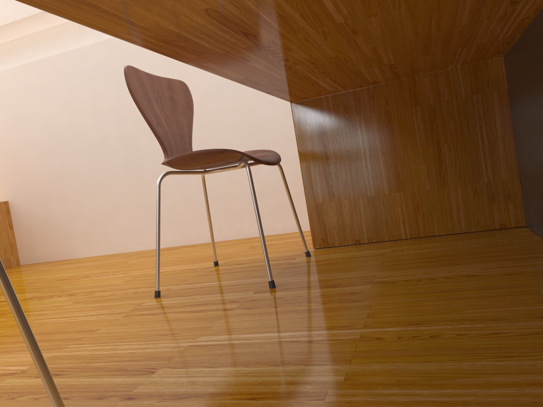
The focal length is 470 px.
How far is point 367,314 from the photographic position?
916mm

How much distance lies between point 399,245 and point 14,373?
3.83ft

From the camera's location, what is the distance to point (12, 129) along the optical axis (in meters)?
2.91

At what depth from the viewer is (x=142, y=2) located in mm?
646

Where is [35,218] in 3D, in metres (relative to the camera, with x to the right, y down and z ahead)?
(-1.47, 0.09, 2.93)

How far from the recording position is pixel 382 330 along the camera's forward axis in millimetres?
818

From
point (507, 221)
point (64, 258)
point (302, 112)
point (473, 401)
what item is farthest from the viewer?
point (64, 258)

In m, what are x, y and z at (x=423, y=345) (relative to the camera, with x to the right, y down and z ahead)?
(0.23, 0.22, 0.73)

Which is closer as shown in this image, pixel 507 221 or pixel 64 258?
pixel 507 221

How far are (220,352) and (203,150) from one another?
2.07 ft

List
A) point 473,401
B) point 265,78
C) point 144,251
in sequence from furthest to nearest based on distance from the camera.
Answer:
1. point 144,251
2. point 265,78
3. point 473,401

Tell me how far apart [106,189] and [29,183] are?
562mm

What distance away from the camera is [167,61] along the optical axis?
2.53 m

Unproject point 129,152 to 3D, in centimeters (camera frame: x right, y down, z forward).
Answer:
(-80, -29, 267)

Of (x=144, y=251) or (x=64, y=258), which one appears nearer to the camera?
(x=144, y=251)

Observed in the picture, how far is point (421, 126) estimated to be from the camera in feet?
5.30

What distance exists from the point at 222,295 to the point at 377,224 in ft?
2.26

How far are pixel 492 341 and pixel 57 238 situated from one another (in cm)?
274

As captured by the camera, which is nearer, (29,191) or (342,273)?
(342,273)

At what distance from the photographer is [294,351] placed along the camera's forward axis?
2.59 ft

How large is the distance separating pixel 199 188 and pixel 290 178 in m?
0.52

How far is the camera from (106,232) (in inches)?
109

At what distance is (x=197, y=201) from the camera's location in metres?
2.56
